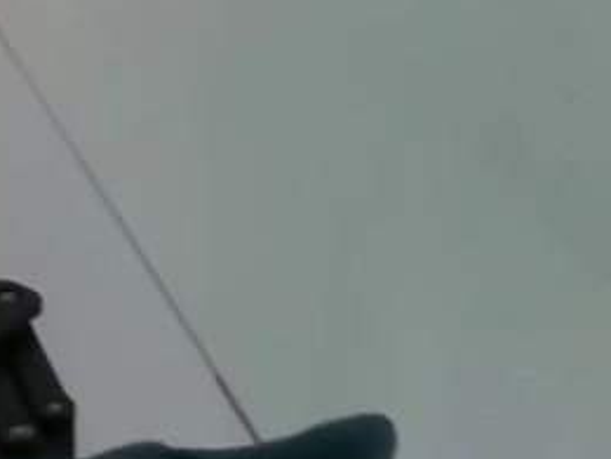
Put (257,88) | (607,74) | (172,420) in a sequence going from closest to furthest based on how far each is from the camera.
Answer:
(607,74)
(257,88)
(172,420)

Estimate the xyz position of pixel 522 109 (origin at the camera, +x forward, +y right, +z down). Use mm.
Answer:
(559, 86, -48)

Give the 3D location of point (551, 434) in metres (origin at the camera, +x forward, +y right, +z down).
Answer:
(0.633, 0.110, 0.093)

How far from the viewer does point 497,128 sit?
22.56 inches

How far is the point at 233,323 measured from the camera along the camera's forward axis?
0.769 meters

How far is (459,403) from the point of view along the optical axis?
0.669 meters

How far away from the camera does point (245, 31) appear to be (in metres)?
0.656

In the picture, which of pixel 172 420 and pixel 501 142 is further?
pixel 172 420

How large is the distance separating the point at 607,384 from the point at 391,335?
12.5 cm

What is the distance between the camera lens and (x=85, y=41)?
2.445ft

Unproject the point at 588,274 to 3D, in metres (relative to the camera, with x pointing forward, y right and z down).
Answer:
(0.574, 0.116, 0.018)

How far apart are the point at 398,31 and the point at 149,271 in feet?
0.886

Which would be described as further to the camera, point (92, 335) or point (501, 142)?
point (92, 335)

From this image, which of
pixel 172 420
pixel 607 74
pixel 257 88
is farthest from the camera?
pixel 172 420

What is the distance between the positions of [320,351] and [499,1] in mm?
247

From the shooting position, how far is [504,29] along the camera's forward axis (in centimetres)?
54.7

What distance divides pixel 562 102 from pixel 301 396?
27.3 cm

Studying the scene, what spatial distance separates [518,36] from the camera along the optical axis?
0.544 m

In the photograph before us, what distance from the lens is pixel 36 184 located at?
2.754 feet

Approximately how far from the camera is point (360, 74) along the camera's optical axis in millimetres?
614

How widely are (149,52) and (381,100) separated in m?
0.150

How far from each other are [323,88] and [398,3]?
2.73 inches

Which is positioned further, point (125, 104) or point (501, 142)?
point (125, 104)
